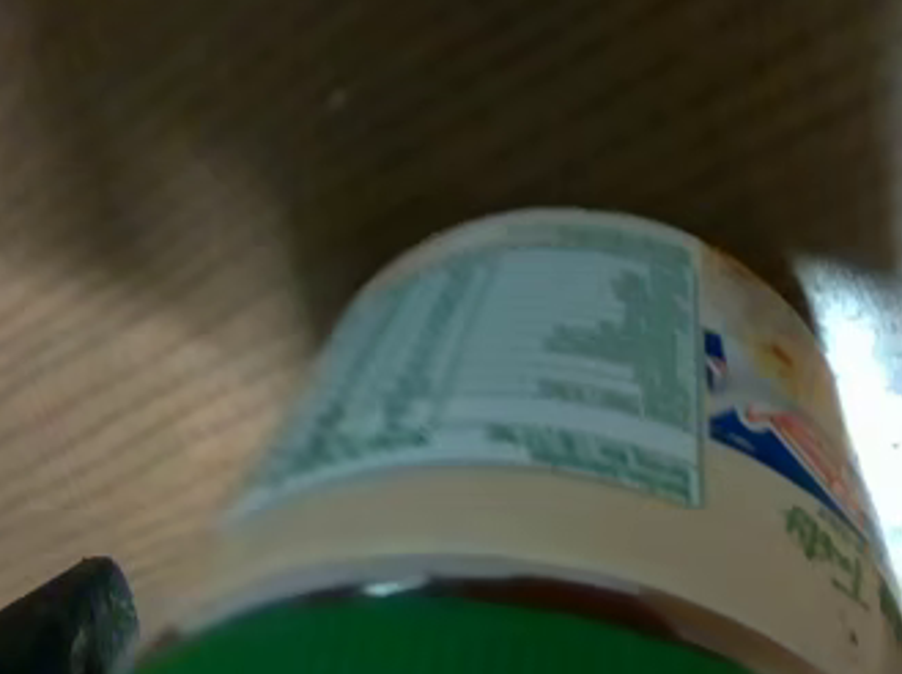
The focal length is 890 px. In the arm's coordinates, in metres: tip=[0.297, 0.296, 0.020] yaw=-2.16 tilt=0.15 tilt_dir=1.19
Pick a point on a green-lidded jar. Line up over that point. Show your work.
Green-lidded jar: at (497, 384)
Where the gripper would land: (578, 443)
Offset right in the image ~ -0.003 m
Offset up in the image ~ 0.037 m
Image right, in the arm's axes = (cos(yaw), sin(yaw)) = (cos(-2.16), sin(-2.16)) = (-0.556, -0.831)
Image up, in the arm's axes = (-sin(yaw), cos(yaw)) = (0.831, -0.556)
Move = offset right * image right + offset up * image up = -0.003 * (-0.556, -0.831) + 0.037 * (0.831, -0.556) = (0.032, -0.018) m
Goal = tip + move = (0.297, 0.296) + (0.032, -0.018) = (0.329, 0.278) m
Distance to move = sqrt(0.032**2 + (-0.018)**2) = 0.037 m
Lined up before moving (within 0.02 m)? 0.037 >= 0.02, so no
